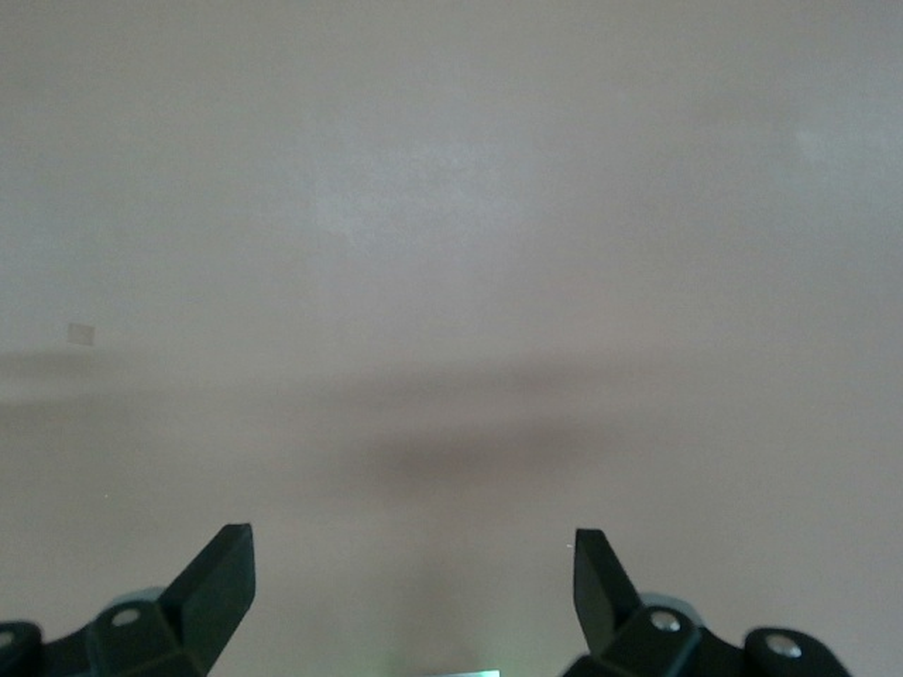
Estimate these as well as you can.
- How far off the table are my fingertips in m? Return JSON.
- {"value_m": 0.469}
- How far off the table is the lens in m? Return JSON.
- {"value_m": 0.623}
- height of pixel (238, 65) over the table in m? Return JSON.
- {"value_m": 0.000}
